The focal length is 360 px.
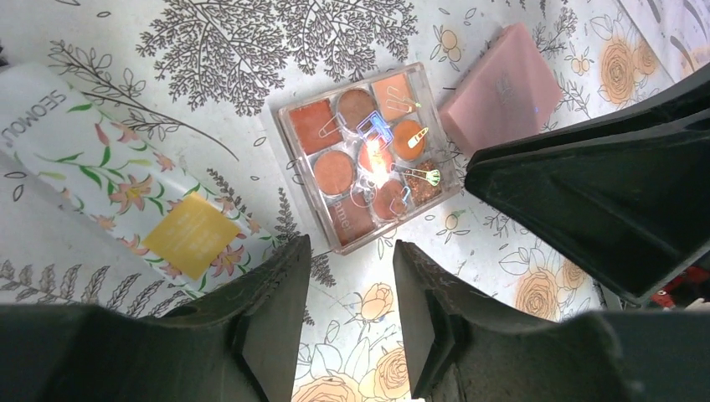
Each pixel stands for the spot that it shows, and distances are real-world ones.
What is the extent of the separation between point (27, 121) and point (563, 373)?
131 millimetres

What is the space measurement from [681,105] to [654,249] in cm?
5.7

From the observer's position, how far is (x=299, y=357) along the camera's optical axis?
0.510ft

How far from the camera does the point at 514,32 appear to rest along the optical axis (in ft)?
0.626

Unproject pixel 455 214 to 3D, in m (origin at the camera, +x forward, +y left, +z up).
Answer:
(0.191, -0.052, -0.005)

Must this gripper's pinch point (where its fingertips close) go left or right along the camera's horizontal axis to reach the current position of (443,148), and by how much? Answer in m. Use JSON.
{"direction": "right", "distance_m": 0.046}

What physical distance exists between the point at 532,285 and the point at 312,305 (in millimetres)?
143

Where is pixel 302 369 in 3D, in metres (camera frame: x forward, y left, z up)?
(0.156, 0.024, -0.072)

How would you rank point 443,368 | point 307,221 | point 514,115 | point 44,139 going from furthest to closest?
point 514,115 > point 307,221 > point 44,139 > point 443,368

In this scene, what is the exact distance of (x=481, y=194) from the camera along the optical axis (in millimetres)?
155

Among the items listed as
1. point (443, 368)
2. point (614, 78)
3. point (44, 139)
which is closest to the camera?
point (443, 368)

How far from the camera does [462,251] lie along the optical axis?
194 millimetres

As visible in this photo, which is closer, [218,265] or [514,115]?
[218,265]

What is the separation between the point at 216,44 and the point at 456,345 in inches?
5.19

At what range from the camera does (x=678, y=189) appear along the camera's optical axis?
0.397ft

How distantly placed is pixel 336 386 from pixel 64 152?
138 millimetres

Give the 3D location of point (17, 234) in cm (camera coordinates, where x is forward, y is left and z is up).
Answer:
(11.2, 10.7, -0.9)

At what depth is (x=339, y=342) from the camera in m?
0.164

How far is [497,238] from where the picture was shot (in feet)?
0.674

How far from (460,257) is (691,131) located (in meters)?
0.109

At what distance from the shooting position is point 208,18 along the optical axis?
13.3 cm

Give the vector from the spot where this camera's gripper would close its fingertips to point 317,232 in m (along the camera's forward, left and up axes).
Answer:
(0.007, 0.015, 0.007)

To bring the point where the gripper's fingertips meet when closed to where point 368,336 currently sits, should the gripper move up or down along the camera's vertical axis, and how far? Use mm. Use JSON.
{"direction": "down", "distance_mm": 44}

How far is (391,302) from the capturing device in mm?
175

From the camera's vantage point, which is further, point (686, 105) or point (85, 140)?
point (686, 105)

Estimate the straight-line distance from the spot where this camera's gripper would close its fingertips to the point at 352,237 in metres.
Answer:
0.013

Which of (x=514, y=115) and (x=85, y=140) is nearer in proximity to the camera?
(x=85, y=140)
